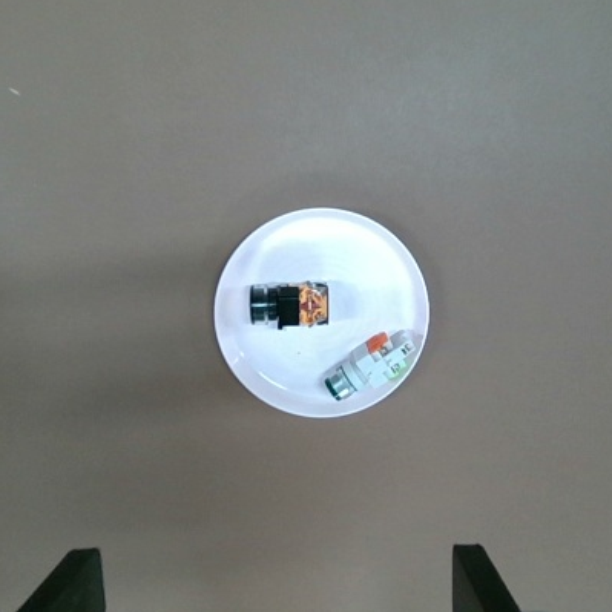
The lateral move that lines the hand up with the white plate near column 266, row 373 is 0.03 metres to the left.
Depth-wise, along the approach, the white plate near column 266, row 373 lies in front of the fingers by 0.38 metres.
